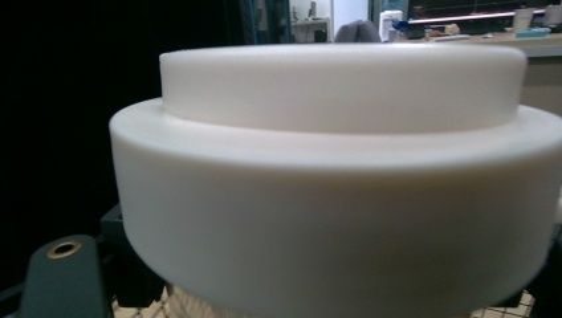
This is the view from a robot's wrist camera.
<question>Estimate the distance from the camera to the spot at (146, 76). I need it in meters.</question>
<answer>1.27 meters</answer>
<question>Estimate the distance from the camera to the spot at (268, 40). I need it in meters.</question>
<answer>1.61 meters</answer>
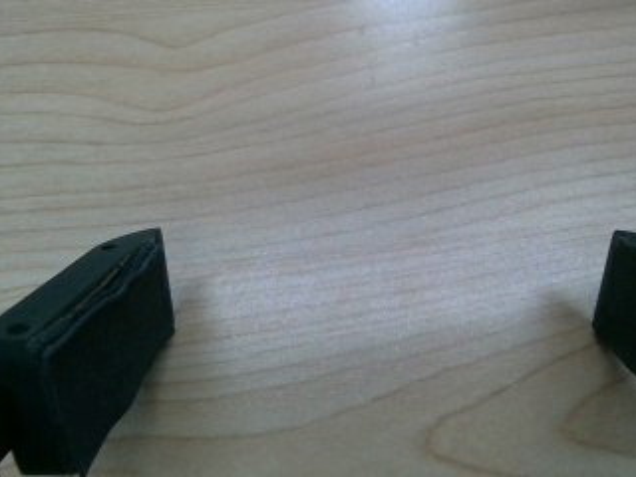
<question>Estimate the distance from the camera to the spot at (253, 311). I need it in meters.</question>
<answer>0.10 meters</answer>
<question>Estimate the distance from the camera to the spot at (313, 422). I need it in meters.</question>
<answer>0.09 meters</answer>
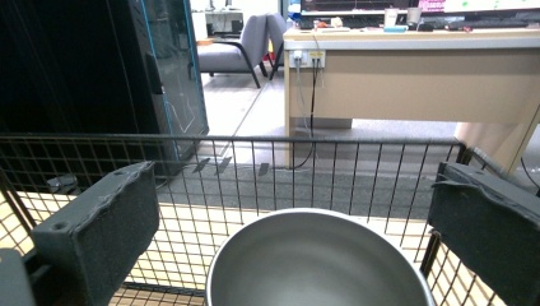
<question>Estimate the distance from the camera to the spot at (280, 290). I need it in meters.</question>
<answer>0.14 meters</answer>
<question>Estimate the distance from the camera to the spot at (476, 72). I need it in meters.</question>
<answer>1.28 meters</answer>
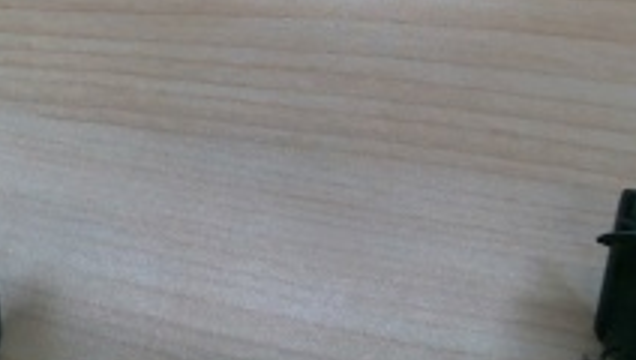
<question>Estimate the distance from the camera to the spot at (559, 292). I need it in meters.</question>
<answer>0.10 meters</answer>
<question>Estimate the distance from the camera to the spot at (583, 19). I need it in meters.</question>
<answer>0.13 meters</answer>
